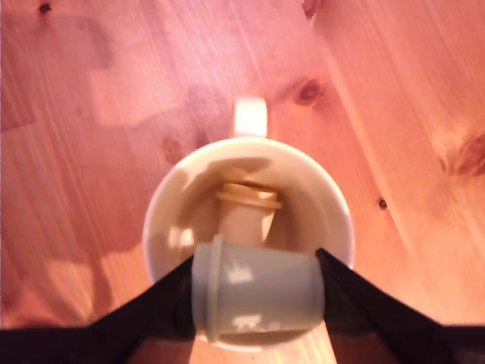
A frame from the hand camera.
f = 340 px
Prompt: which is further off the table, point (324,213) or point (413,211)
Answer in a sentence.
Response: It's point (324,213).

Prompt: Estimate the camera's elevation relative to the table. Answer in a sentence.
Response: The camera is at 21.2 centimeters.

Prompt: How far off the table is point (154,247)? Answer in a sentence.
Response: It's 7.5 centimeters up.

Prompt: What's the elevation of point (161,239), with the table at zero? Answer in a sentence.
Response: It's 7.0 centimeters up.

